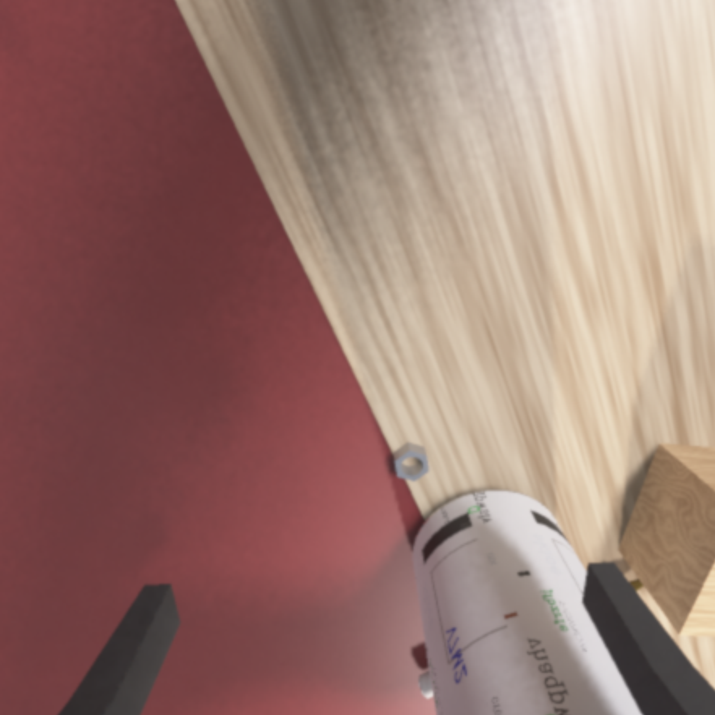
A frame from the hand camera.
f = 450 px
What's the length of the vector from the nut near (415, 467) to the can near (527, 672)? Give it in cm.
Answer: 8.0 cm
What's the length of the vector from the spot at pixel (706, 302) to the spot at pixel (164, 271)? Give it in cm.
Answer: 19.6 cm
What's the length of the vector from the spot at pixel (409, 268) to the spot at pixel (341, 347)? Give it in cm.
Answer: 3.9 cm
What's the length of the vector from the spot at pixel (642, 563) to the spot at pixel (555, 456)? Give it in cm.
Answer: 6.1 cm
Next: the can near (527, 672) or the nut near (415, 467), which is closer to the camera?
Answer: the can
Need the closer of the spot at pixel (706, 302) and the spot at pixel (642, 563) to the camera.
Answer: the spot at pixel (706, 302)
